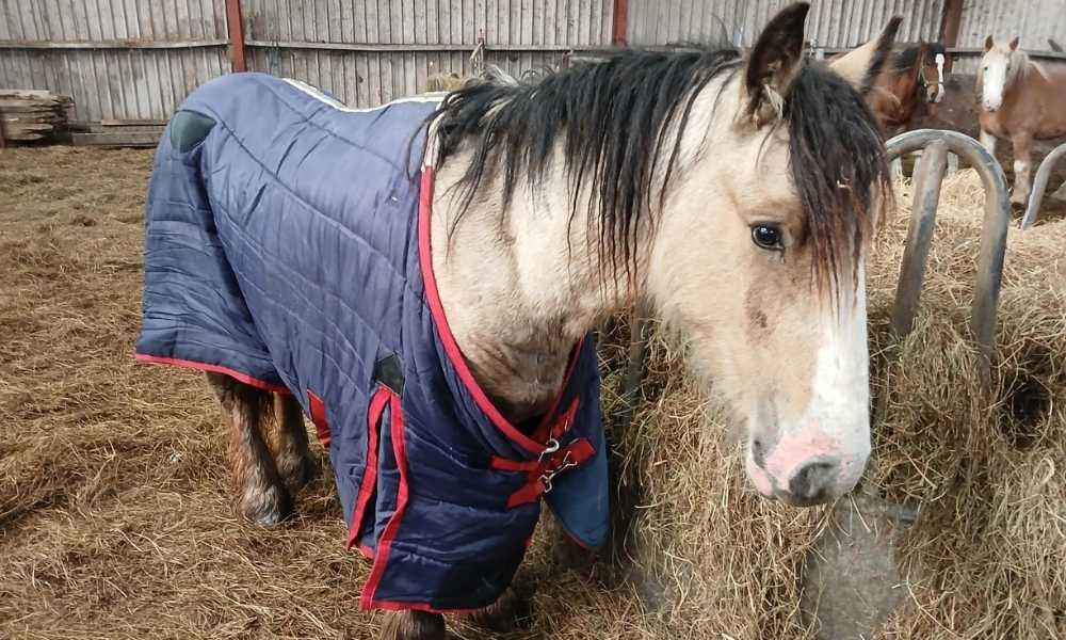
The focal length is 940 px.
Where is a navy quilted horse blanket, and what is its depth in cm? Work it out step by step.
Location: (358, 334)
Opposite edges: (188, 99), (520, 560)
Apparent size = sqrt((520 - 188)^2 + (560 - 99)^2) = 568 px
True size: about 120.0 cm
Depth = focal length * true size / apparent size = 940 * 120.0 / 568 = 198.6 cm
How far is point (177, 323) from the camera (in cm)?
256.0
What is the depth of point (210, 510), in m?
2.779
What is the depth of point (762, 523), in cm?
195.1
